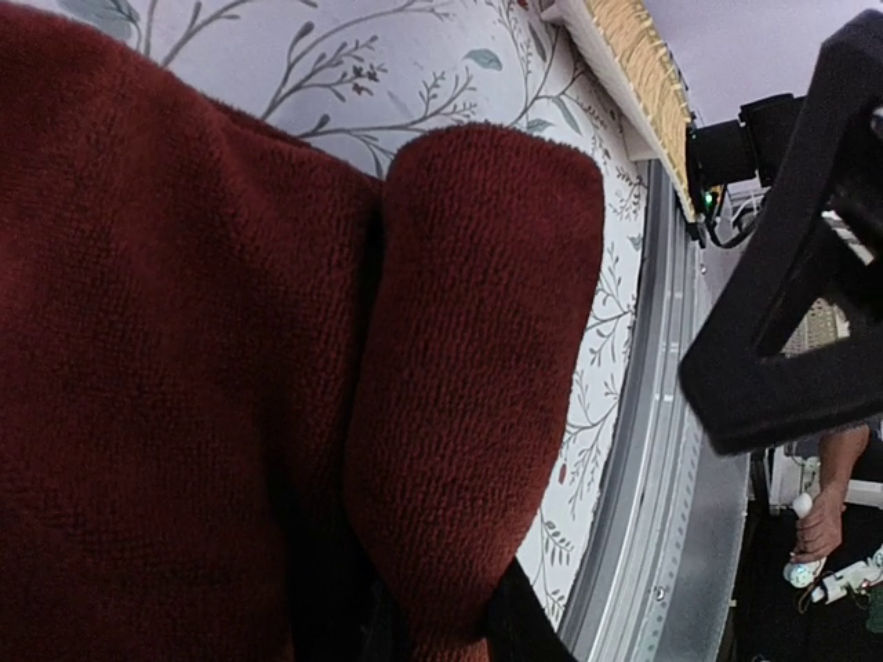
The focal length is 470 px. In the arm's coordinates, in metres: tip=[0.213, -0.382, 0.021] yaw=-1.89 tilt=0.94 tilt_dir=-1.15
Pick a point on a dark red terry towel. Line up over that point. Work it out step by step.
Dark red terry towel: pixel (210, 357)
Where the gripper would land: (402, 549)
Gap right in the image ≈ -0.046 m
Gap up in the image ≈ 0.044 m
Image right, in the arm's axes = (cos(yaw), sin(yaw)) = (cos(-1.89), sin(-1.89)) = (-0.314, -0.949)
Image up, in the arm's axes = (-sin(yaw), cos(yaw)) = (0.949, -0.314)
Move = gap right · image right + gap up · image up = -0.046 · (-0.314, -0.949) + 0.044 · (0.949, -0.314) = (0.056, 0.030) m
Goal = tip + move = (0.213, -0.382) + (0.056, 0.030) = (0.269, -0.352) m
Distance to move = √(0.056² + 0.030²) = 0.064 m
Already lined up (within 0.02 m)? 0.064 ≥ 0.02, so no
